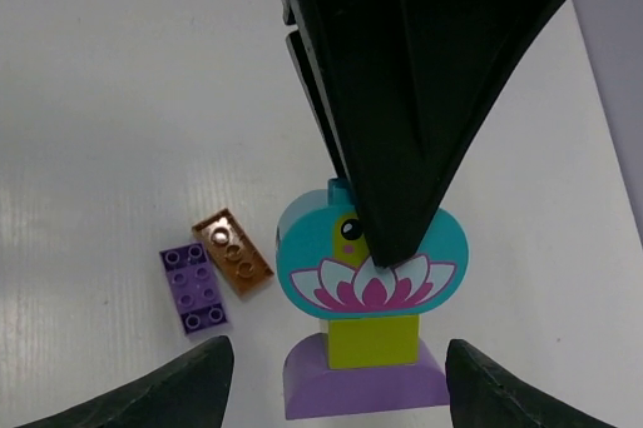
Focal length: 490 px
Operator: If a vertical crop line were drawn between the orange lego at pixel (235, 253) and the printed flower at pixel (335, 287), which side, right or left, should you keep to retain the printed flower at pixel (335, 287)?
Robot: right
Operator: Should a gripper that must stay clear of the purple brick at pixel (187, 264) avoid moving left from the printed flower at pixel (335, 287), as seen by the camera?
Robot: yes
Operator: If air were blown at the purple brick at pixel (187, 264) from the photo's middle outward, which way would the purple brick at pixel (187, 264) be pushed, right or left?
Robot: left
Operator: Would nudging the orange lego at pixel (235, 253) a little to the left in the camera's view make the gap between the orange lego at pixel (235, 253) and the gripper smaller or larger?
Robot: larger
